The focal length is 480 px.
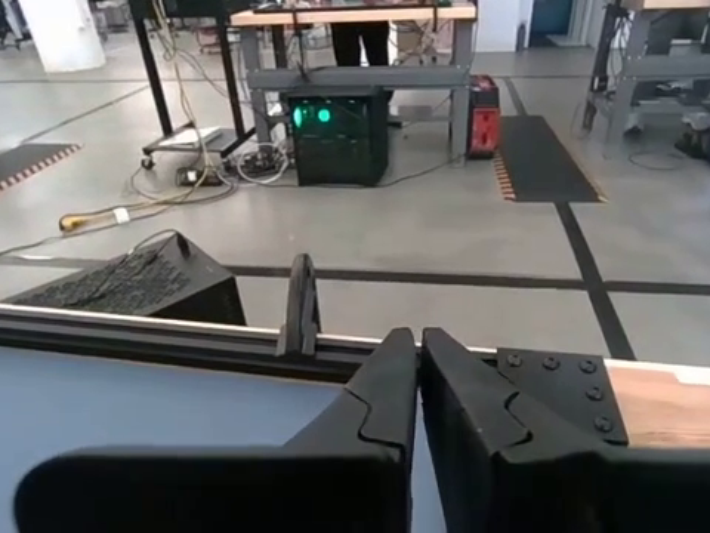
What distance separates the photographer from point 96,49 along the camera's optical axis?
507.4 cm

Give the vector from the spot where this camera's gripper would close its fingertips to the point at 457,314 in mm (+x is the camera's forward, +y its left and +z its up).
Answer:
(1560, -348, -150)

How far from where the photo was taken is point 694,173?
2.556 m

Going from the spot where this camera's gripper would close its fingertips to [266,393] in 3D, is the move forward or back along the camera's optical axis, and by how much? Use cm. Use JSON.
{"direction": "forward", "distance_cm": 17.9}

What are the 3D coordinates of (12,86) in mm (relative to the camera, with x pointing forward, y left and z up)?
(5000, 3524, 1850)

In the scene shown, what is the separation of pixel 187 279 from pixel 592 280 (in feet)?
4.965

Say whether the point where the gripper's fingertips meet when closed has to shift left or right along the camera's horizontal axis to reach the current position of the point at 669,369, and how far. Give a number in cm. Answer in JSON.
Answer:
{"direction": "right", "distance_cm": 17.1}

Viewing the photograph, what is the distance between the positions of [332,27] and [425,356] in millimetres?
2924

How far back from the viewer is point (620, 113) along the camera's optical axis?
8.819ft

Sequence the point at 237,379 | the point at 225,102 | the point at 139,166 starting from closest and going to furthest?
the point at 237,379
the point at 139,166
the point at 225,102

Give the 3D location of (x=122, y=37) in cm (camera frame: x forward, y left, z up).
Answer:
(581.2, 280.4, 275.2)

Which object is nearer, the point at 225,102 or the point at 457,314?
the point at 457,314

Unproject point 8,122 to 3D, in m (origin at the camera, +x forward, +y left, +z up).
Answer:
(3.993, 2.850, 1.185)

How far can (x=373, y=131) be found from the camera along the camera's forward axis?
255.0 cm

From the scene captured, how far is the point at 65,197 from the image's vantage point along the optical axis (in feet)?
8.839

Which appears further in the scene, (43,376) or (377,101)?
(377,101)

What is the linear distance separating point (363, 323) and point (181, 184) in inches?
65.83

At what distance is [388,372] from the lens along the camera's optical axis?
80 mm

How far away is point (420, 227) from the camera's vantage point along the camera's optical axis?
2222mm

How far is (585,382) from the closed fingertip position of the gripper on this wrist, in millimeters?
188

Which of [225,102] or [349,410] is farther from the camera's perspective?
[225,102]

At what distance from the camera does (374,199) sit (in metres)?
2.510

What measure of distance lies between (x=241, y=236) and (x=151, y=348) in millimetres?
1977

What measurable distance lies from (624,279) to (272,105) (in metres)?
2.145

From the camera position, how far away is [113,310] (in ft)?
2.714

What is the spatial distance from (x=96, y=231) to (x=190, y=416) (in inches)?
93.57

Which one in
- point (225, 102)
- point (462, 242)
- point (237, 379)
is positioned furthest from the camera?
point (225, 102)
